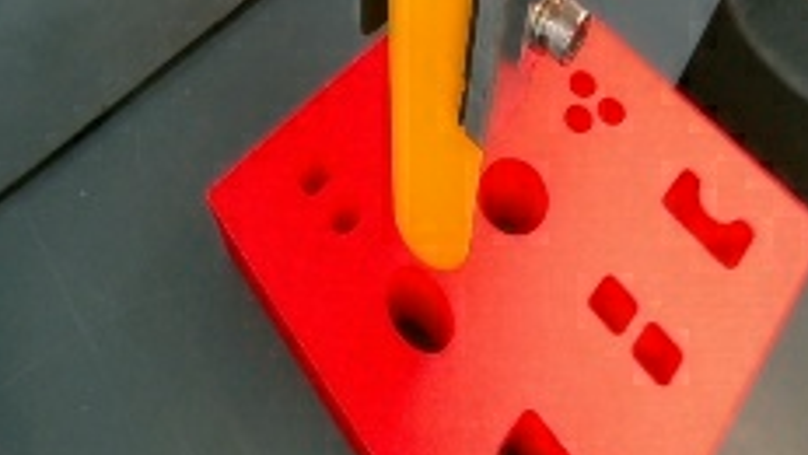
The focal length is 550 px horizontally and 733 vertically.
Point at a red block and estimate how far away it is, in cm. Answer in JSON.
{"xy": [540, 414], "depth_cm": 23.7}
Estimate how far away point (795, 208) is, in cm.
28.4
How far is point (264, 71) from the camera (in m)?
0.378
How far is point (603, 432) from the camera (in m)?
0.234
